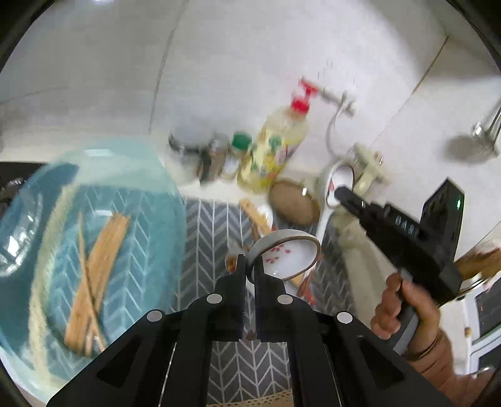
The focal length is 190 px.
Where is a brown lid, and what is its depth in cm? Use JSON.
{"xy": [289, 199], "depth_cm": 46.4}
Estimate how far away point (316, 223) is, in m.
0.444
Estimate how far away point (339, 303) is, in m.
0.348
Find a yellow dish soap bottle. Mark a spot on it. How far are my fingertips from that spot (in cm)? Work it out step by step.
Where the fingertips would meet: at (250, 262), depth ≈ 13.1 cm
Yellow dish soap bottle: at (284, 130), depth ≈ 32.4 cm
Forward = object depth − fingertip depth = 32.4 − 13.1 = 19.3 cm
Right of the fingertips ≈ 6.2 cm
Down from the fingertips ≈ -18.3 cm
Total distance = √(forward² + right² + down²) = √(19.3² + 6.2² + (-18.3)²) = 27.3 cm
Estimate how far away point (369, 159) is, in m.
0.350
